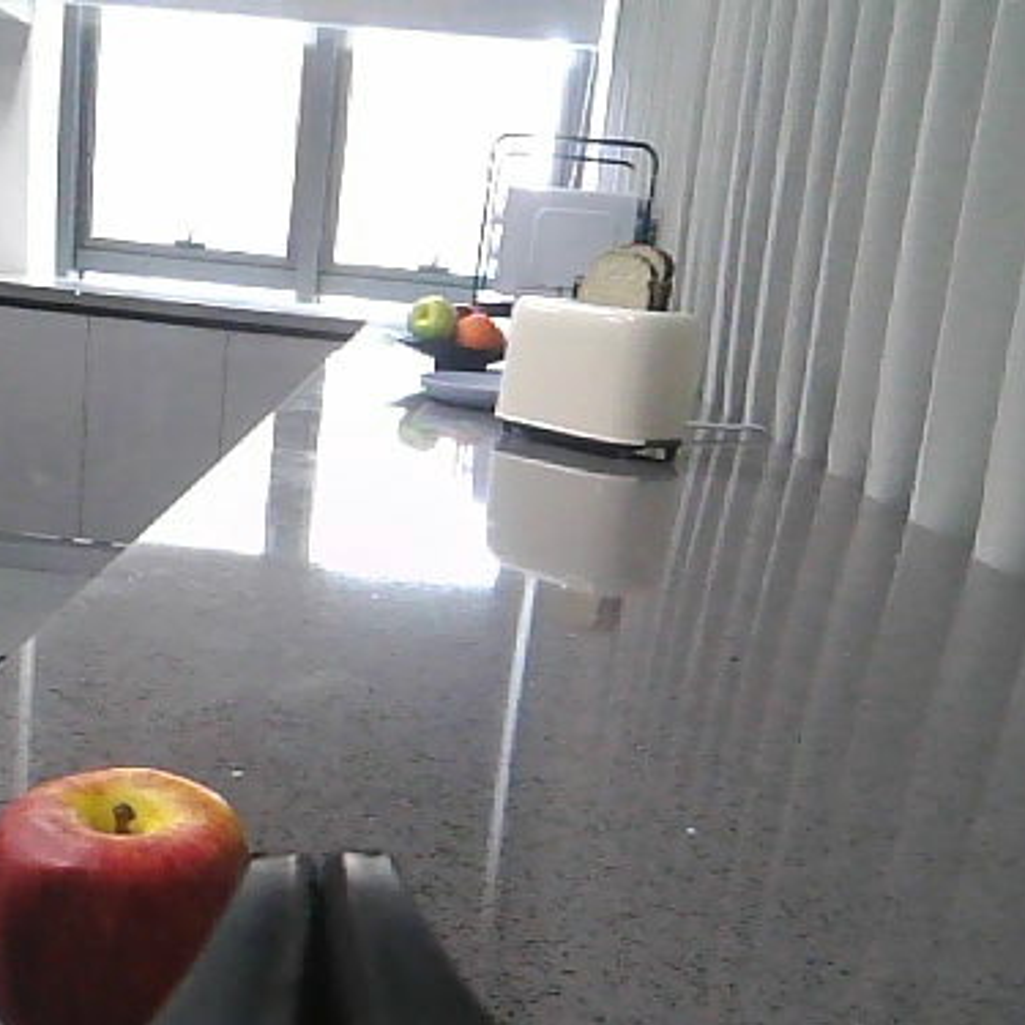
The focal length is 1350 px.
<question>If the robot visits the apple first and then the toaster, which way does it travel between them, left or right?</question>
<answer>right</answer>
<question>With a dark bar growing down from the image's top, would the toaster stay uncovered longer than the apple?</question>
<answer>no</answer>
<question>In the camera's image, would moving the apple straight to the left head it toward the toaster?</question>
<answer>no</answer>
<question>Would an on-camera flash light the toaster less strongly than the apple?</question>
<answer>yes</answer>
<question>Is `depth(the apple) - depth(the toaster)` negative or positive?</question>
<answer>negative</answer>
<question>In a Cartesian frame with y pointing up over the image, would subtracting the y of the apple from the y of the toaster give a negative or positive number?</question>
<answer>positive</answer>
